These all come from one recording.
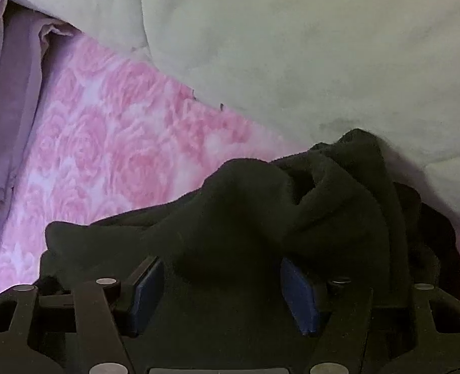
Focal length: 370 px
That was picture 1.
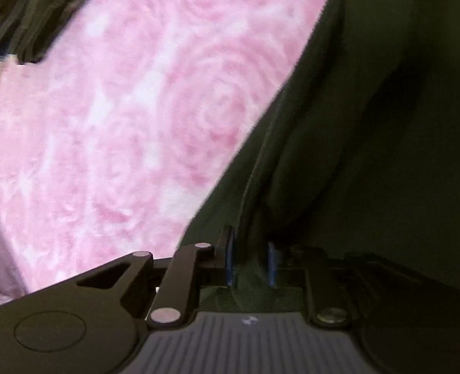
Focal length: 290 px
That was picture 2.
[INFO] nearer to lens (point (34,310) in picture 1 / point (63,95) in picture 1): point (34,310) in picture 1
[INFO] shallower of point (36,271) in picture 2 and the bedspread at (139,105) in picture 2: the bedspread at (139,105) in picture 2
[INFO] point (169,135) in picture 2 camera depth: 0.23 metres
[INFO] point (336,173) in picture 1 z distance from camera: 0.11 metres
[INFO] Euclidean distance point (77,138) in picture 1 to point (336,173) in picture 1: 0.52 metres
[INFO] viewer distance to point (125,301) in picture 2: 0.07 metres
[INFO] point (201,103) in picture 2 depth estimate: 0.21 metres
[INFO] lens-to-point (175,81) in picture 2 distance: 0.22 metres
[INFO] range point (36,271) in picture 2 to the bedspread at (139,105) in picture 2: 0.39 metres
